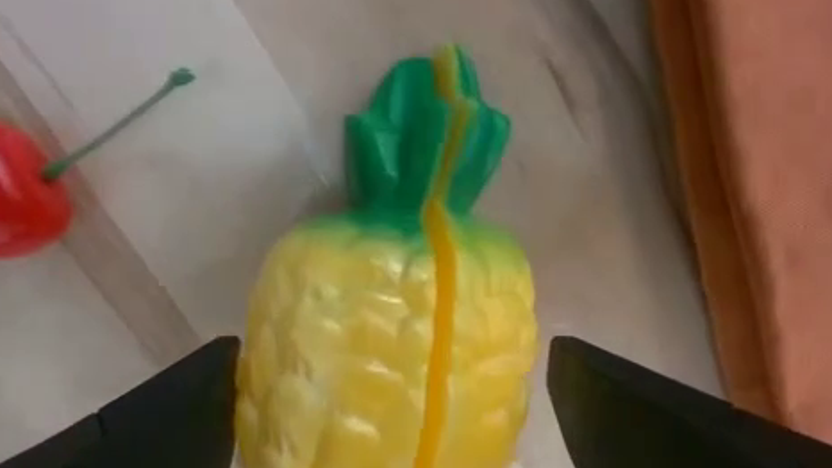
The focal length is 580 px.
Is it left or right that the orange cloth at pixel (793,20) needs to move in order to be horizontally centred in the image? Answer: left
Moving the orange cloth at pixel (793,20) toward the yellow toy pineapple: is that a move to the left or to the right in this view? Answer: left
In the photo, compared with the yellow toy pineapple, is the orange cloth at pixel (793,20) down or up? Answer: up
